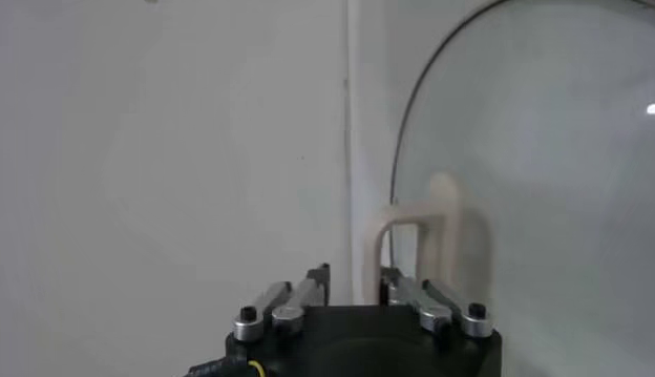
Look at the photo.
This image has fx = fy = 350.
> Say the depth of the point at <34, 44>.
About 442 millimeters
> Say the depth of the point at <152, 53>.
About 466 millimeters
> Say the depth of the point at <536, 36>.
About 154 millimeters
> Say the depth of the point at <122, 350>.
About 542 millimeters
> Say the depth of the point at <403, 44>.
About 302 millimeters
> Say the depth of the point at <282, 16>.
About 484 millimeters
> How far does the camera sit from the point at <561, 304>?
About 151 millimeters
